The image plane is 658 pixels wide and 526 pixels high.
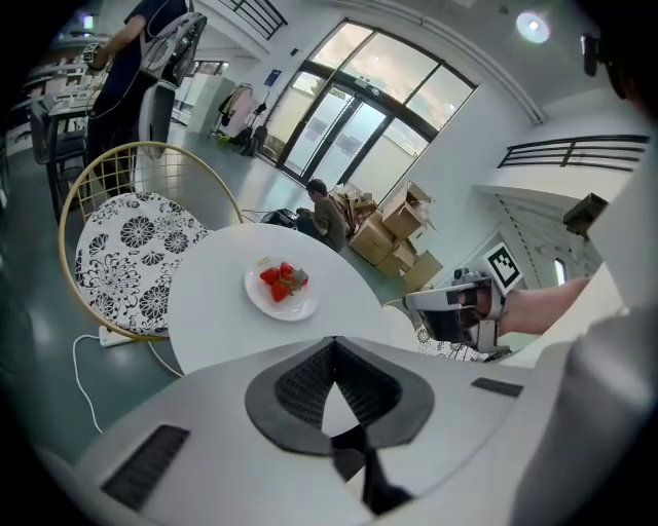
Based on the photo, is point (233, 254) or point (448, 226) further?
point (448, 226)

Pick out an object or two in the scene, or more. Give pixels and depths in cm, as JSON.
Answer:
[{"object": "plate", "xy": [298, 308], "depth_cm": 27.8}]

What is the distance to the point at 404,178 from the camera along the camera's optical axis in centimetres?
270.9

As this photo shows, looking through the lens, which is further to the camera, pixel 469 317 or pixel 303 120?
pixel 303 120

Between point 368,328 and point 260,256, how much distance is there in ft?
0.99

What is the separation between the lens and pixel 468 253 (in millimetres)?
2849

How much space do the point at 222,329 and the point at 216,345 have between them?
25 mm

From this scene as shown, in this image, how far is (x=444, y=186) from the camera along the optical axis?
2.48m

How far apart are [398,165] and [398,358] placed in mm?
3756

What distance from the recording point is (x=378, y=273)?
2611mm

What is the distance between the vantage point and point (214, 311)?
0.616ft

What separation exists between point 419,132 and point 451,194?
147.6 cm

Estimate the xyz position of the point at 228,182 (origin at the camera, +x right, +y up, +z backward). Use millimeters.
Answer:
(-1550, 1237, -1979)

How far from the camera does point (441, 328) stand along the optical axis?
0.653ft

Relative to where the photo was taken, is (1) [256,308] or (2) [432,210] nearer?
(1) [256,308]

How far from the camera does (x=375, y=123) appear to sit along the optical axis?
2.56 meters

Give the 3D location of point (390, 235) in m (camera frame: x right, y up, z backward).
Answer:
(0.979, 0.443, -2.423)

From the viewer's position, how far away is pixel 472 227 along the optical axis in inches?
102.88
